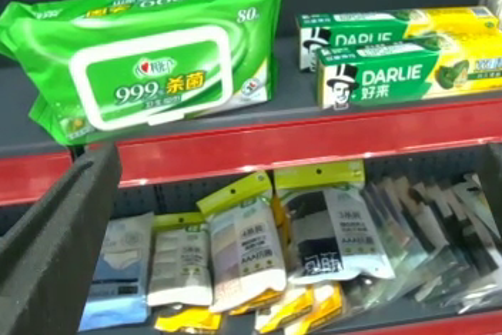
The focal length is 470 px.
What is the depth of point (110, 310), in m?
0.718
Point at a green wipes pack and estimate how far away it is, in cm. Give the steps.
Pixel: (146, 54)
Opposite edges: (28, 76), (274, 32)
Size in pixels = √((274 - 28)² + (76 - 32)²) = 250 px
Actual size ≈ 18.9 cm
Depth = focal length · actual size / size in pixels = 470 · 18.9 / 250 = 35.5 cm
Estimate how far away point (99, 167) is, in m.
0.116
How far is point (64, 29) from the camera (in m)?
0.320
